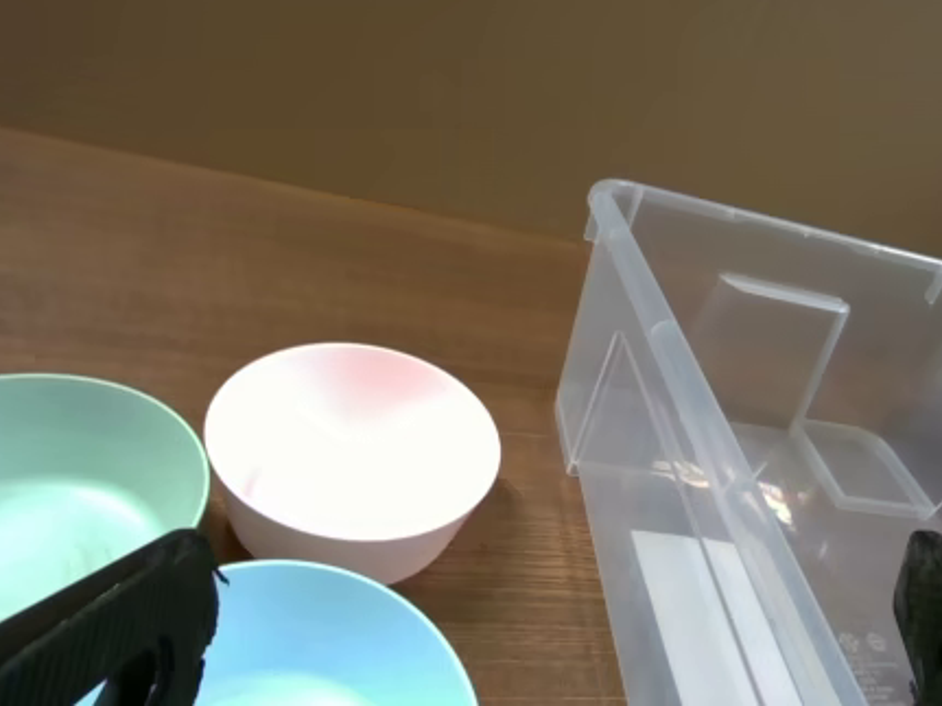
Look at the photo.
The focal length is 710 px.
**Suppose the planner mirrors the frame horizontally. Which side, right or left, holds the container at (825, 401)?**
left

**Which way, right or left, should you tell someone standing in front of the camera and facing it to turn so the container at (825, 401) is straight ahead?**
left

